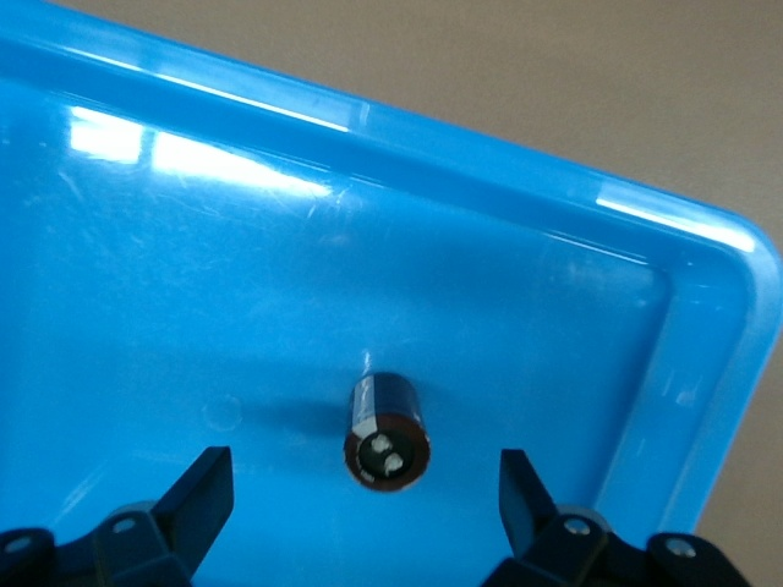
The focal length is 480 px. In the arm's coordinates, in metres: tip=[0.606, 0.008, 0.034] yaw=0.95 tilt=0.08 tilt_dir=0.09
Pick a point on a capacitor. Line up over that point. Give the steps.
Capacitor: pixel (389, 429)
Going straight down, the gripper lands at: (365, 477)
Gap right in the image ≈ 0.009 m
Gap up in the image ≈ 0.019 m
Image right, in the arm's axes = (cos(yaw), sin(yaw)) = (cos(0.95), sin(0.95)) = (0.582, 0.813)
Image up, in the arm's axes = (-sin(yaw), cos(yaw)) = (-0.813, 0.582)
Move = gap right * image right + gap up * image up = 0.009 * (0.582, 0.813) + 0.019 * (-0.813, 0.582) = (-0.010, 0.018) m
New position = tip + move = (0.606, 0.008) + (-0.010, 0.018) = (0.596, 0.026) m
Distance to move = sqrt((-0.010)^2 + 0.018^2) = 0.021 m
Lined up to begin with (within 0.02 m)? 0.021 >= 0.02, so no
